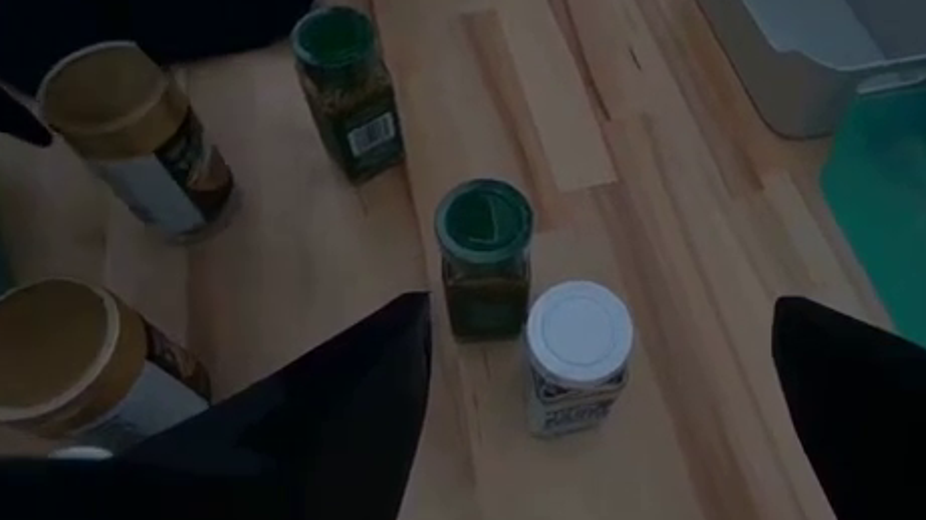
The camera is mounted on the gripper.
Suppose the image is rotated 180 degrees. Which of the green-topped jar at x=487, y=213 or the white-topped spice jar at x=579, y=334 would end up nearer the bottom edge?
the green-topped jar
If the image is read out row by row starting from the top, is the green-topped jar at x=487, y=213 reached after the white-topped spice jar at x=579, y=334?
no
